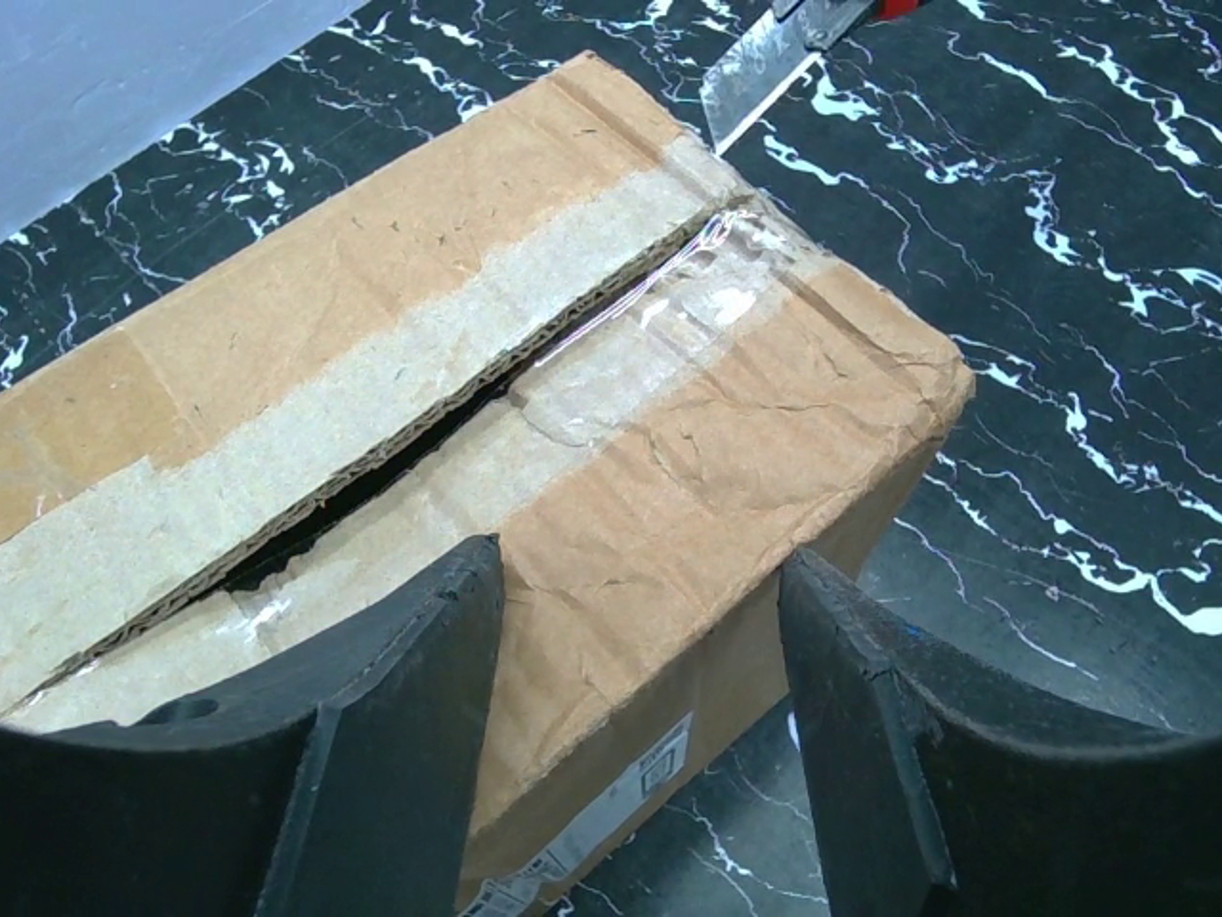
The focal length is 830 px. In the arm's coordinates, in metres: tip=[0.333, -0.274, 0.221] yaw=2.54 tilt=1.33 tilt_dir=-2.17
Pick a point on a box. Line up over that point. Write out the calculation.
Box: pixel (715, 434)
Going straight down, the gripper lands at: (638, 564)
Error right in the image: about 0.014 m
Error up in the image: about 0.023 m
Image right, in the arm's axes = (cos(yaw), sin(yaw)) = (cos(2.54), sin(2.54)) = (-0.824, 0.566)
Image up, in the arm's axes = (-sin(yaw), cos(yaw)) = (-0.566, -0.824)
Move = error right * image right + error up * image up = 0.014 * (-0.824, 0.566) + 0.023 * (-0.566, -0.824) = (-0.025, -0.011) m
Goal = tip + move = (0.333, -0.274) + (-0.025, -0.011) = (0.308, -0.285) m
Length of the move = sqrt((-0.025)^2 + (-0.011)^2) = 0.027 m
Lined up before the move (within 0.02 m)? 0.027 >= 0.02, so no
